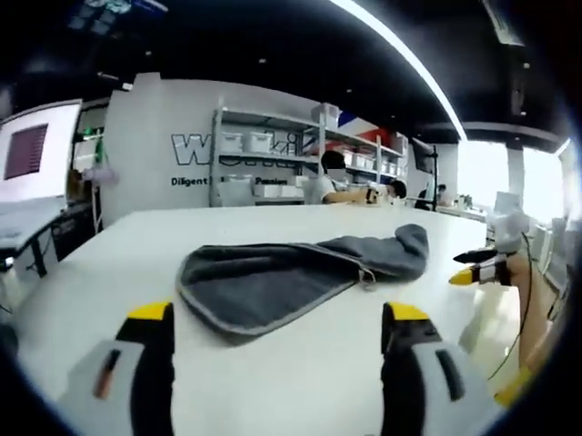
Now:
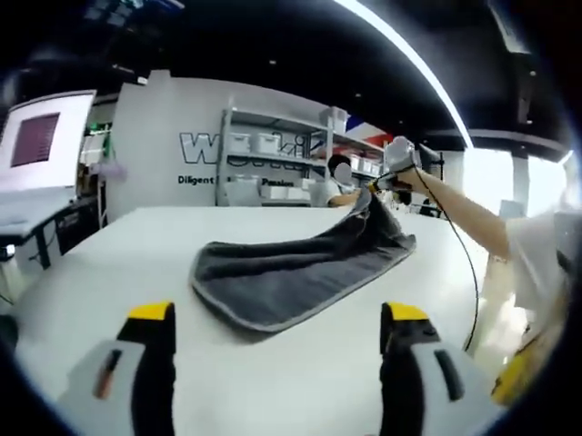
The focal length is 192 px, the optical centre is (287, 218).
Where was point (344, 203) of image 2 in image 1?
[338, 199]
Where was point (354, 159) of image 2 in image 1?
[347, 155]
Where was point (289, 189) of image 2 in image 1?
[283, 187]
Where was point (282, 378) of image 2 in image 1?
[263, 383]
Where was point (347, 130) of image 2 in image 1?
[340, 126]
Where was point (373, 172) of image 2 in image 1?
[367, 167]
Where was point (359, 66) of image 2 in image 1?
[350, 62]
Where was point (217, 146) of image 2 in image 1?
[209, 147]
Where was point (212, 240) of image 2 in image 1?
[203, 243]
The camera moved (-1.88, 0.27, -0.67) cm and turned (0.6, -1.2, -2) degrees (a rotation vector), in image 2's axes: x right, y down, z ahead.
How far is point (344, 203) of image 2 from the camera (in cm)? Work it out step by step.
Match in image 1: (338, 199)
Lens distortion: small
With the camera's turn undone = (338, 199) rotated by (-0.6, 1.2, 2) degrees = (343, 203)
Shift in x = 343 - 344 = -1 px, too small to triangulate
Depth by eye ≈ 167.3 cm
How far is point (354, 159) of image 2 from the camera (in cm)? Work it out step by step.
Match in image 1: (347, 155)
Lens distortion: small
With the camera's turn undone = (347, 155) rotated by (-0.6, 1.2, 2) degrees = (353, 159)
Shift in x = 353 - 354 = -1 px, too small to triangulate
Depth by eye ≈ 305.9 cm
